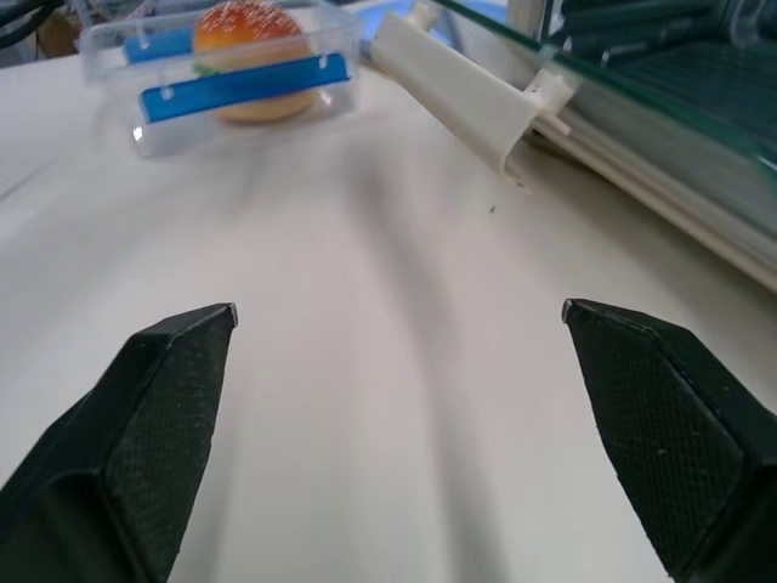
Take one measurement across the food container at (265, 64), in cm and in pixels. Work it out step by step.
Actual size ≈ 17.8 cm
Edge pixels: (107, 92), (357, 48)
Apparent size = √((357 − 107)² + (92 − 48)²) = 254 px
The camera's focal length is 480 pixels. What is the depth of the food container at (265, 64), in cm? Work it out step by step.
Depth = focal length × actual size ÷ apparent size = 480 × 17.8 ÷ 254 = 33.6 cm
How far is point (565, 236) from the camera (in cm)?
24.7
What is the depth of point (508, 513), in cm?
14.8
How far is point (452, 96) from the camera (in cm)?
20.9
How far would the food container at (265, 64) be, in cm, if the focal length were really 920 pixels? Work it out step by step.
Depth = focal length × actual size ÷ apparent size = 920 × 17.8 ÷ 254 = 64.5 cm
